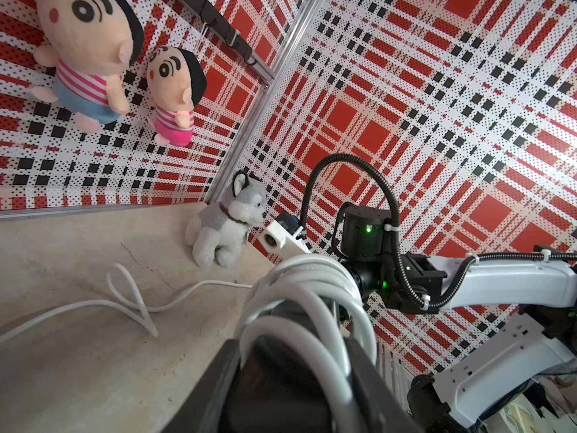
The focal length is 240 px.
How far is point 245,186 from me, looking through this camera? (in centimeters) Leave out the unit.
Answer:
56.1
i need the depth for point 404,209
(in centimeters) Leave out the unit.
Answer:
71.1
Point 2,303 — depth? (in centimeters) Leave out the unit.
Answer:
31.2
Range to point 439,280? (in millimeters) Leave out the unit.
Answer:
329
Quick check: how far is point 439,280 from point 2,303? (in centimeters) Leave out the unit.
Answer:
57.2
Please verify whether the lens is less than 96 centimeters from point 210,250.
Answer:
yes
